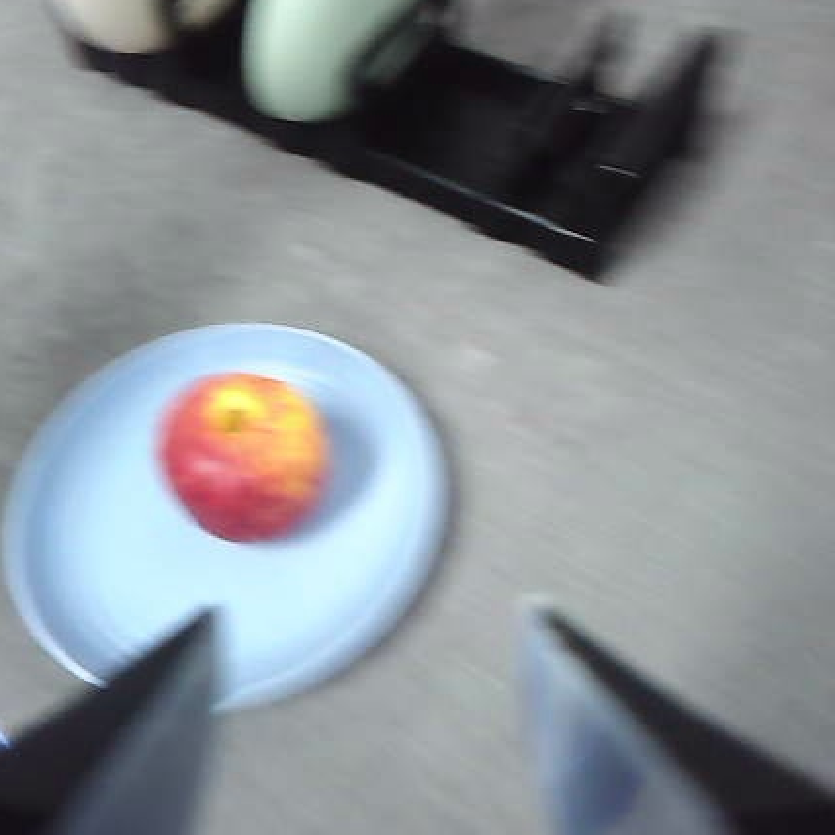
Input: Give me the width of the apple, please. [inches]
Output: roughly 2.8 in
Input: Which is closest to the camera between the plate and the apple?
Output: the apple
